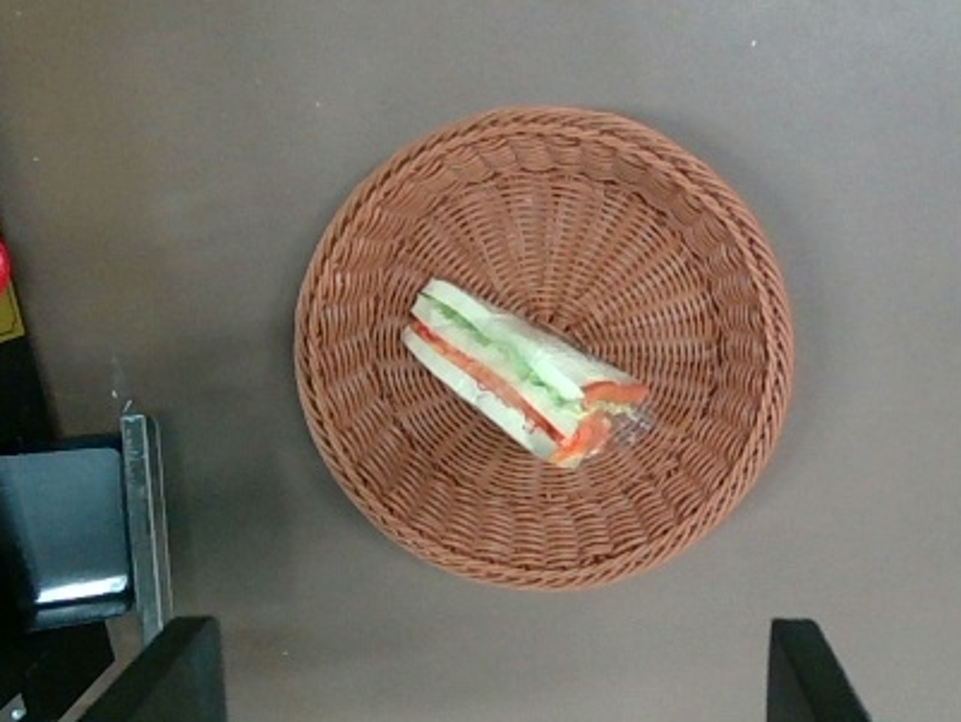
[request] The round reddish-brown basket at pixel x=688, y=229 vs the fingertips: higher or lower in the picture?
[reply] Higher.
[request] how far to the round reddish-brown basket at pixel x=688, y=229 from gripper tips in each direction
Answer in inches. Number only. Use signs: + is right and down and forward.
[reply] (3.3, -2.0, 16.0)
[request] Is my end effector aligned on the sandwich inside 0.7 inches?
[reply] No.
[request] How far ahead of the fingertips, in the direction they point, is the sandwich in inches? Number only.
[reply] 13.2
